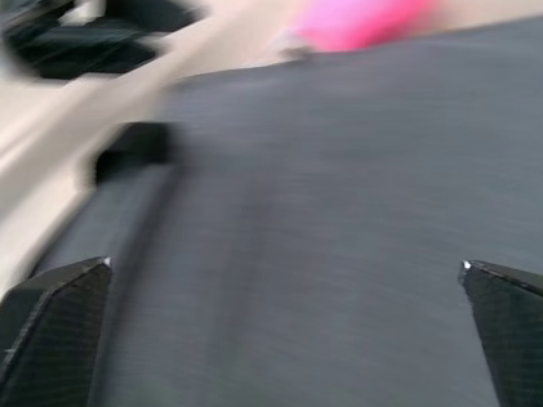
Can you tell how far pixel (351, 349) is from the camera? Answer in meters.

0.160 meters

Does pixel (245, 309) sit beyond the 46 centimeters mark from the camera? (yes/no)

No

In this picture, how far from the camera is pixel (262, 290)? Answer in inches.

7.4 inches

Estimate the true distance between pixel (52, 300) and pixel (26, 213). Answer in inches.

12.1 inches

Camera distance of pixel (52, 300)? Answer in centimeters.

7.1 centimeters

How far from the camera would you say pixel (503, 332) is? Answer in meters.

0.089 meters

